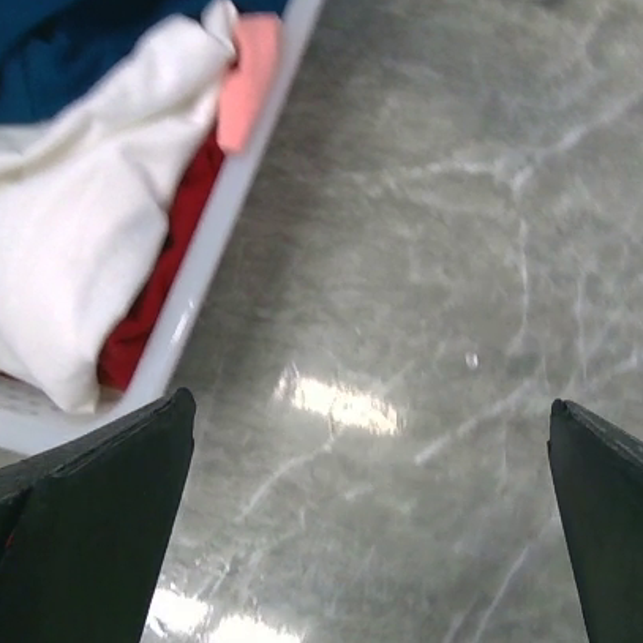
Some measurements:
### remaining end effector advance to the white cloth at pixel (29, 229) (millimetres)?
98 millimetres

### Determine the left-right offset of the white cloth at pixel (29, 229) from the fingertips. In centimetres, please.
left 13.6 centimetres

